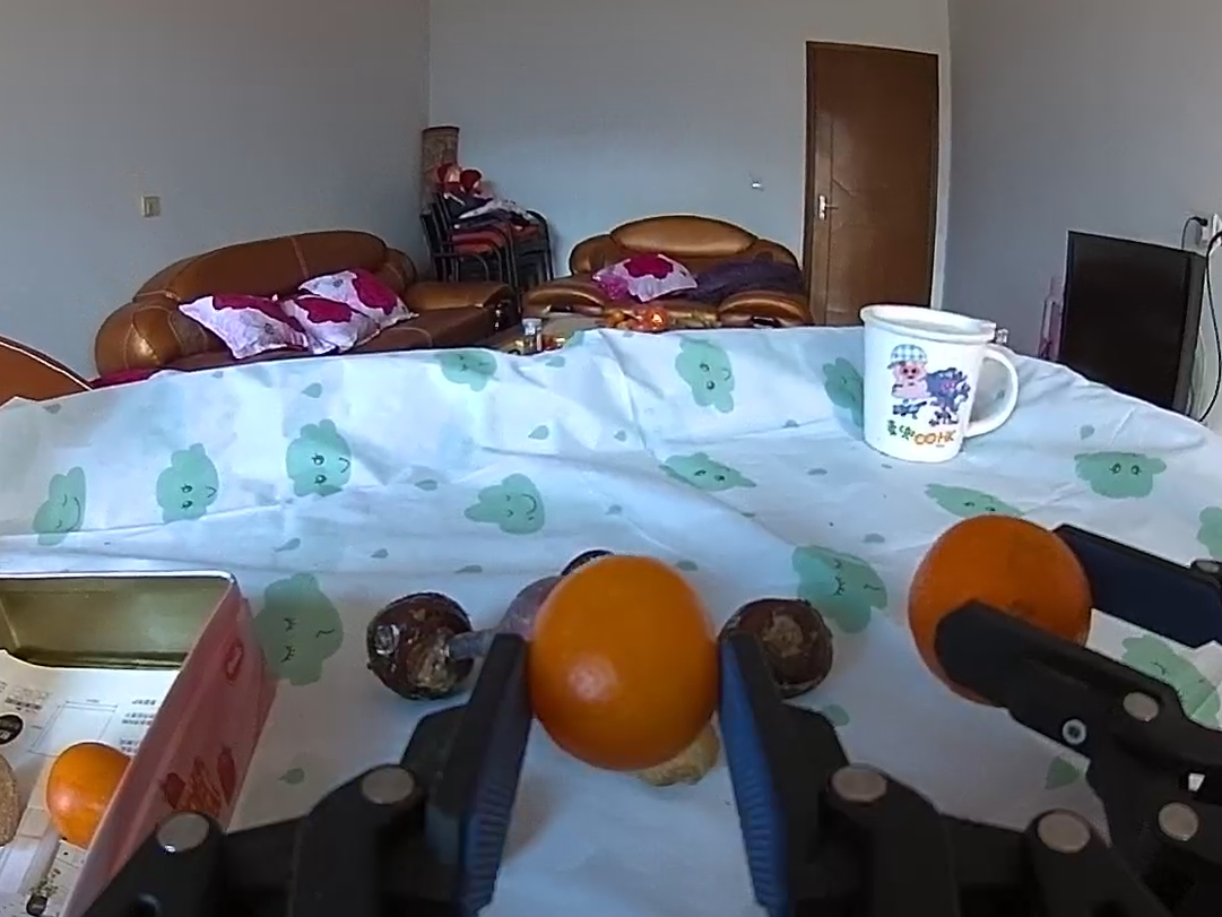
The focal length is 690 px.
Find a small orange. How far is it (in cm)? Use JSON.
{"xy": [621, 642], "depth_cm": 10.9}
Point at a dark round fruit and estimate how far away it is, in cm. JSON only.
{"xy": [790, 632], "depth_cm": 23.5}
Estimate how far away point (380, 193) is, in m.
3.899
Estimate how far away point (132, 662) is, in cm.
23.0
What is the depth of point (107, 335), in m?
2.064
